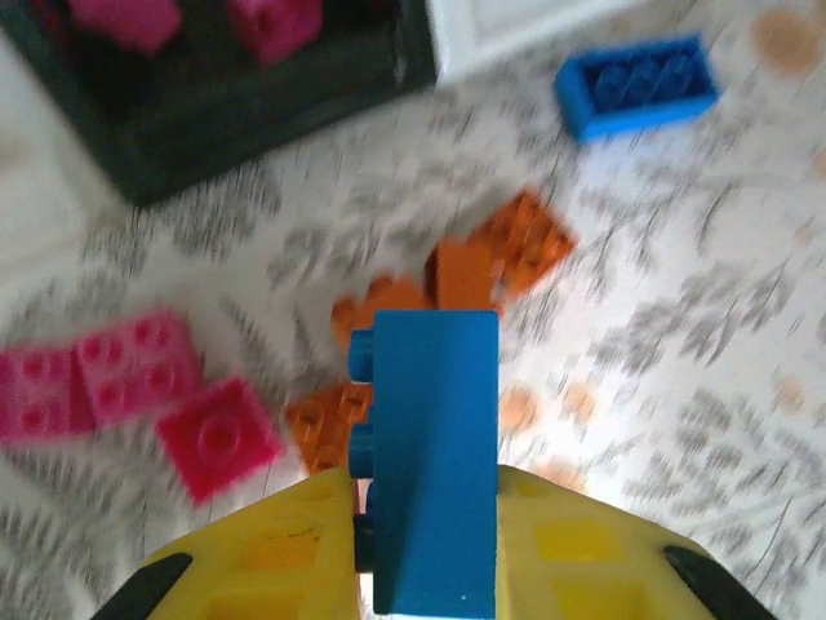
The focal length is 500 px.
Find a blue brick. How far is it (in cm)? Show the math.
Location: (649, 84)
Endpoints: (559, 102), (710, 70)
Apparent size = √((710 - 559)² + (102 - 70)²) = 154 px
True size ≈ 6.6 cm
Depth = focal length × true size / apparent size = 500 × 6.6 / 154 = 21.4 cm
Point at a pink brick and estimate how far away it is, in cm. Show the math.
Location: (220, 438)
Endpoints: (175, 463), (265, 408)
Apparent size = √((265 - 175)² + (463 - 408)²) = 105 px
True size ≈ 3.2 cm
Depth = focal length × true size / apparent size = 500 × 3.2 / 105 = 15.2 cm
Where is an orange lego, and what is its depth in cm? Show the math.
Location: (525, 239)
Endpoints: (494, 214), (543, 274)
Apparent size = √((543 - 494)² + (274 - 214)²) = 77 px
True size ≈ 3.0 cm
Depth = focal length × true size / apparent size = 500 × 3.0 / 77 = 19.5 cm
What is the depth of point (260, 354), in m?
0.192
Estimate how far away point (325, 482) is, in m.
0.084
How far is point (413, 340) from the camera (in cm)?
8.1
